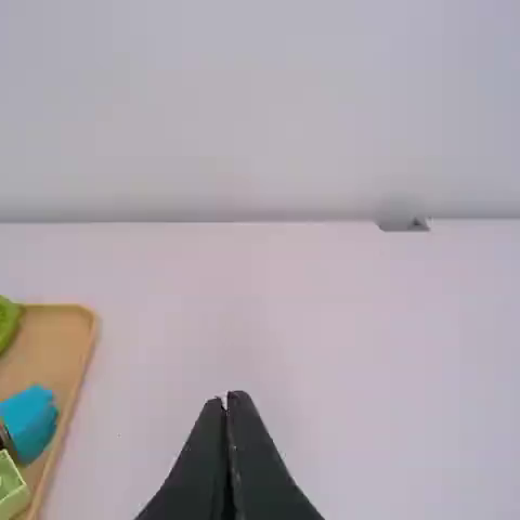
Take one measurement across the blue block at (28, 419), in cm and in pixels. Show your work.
Real size ~ 4.1 cm
Edges: (16, 394), (44, 449)
Size in the image = sqrt((44 - 16)**2 + (449 - 394)**2) = 62 px
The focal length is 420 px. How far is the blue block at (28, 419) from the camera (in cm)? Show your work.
Depth = focal length * real size / size in the image = 420 * 4.1 / 62 = 27.8 cm
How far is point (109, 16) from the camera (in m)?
0.459
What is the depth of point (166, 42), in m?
0.475
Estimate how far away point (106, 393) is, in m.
0.327
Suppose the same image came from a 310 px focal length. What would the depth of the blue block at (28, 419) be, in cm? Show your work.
Depth = focal length * real size / size in the image = 310 * 4.1 / 62 = 20.5 cm
